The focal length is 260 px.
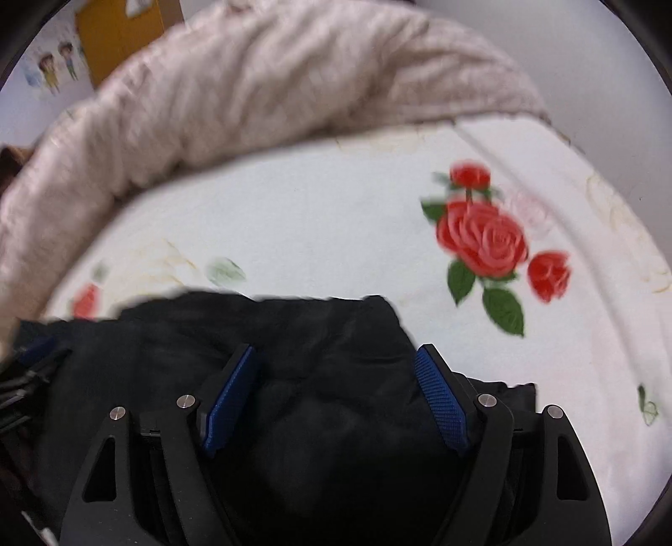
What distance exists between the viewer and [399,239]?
0.705 feet

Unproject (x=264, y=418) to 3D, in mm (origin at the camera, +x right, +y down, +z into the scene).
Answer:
(-32, 63, 103)

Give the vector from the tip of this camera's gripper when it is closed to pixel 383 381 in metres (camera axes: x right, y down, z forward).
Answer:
(0.022, 0.011, -0.013)

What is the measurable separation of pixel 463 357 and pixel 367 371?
3.05 inches

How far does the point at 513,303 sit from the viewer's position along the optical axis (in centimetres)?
16.3

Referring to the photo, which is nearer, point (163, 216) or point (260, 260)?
point (260, 260)

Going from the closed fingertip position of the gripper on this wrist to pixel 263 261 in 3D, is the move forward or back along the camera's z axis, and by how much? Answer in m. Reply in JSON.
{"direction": "forward", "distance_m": 0.098}

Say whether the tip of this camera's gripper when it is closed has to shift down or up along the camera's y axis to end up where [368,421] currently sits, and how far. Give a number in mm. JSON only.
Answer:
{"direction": "down", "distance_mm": 26}

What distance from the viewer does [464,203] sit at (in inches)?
8.73

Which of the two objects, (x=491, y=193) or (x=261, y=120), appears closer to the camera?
(x=491, y=193)

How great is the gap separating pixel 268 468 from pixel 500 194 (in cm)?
29.5

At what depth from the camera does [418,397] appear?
4.29 inches

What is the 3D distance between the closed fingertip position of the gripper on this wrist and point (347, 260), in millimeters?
100

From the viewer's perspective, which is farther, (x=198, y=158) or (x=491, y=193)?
(x=198, y=158)

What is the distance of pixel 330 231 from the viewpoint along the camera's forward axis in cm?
23.4

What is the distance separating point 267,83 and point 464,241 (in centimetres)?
30.9

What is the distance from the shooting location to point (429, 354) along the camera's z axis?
10.4cm

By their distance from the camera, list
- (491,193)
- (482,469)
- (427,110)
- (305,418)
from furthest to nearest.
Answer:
(427,110), (491,193), (305,418), (482,469)

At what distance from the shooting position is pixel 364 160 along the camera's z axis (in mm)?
294

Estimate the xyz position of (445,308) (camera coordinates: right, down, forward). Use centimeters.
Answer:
(8.0, 1.9, 17.4)

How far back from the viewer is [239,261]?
232 mm

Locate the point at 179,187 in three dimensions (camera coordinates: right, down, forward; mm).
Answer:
(-252, -153, 345)

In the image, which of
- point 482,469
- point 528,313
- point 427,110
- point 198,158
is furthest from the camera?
point 198,158

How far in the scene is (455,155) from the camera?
26.5cm

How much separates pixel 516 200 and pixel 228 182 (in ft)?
1.163

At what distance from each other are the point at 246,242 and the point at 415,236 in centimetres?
15.9

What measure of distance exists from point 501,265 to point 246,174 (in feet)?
1.061
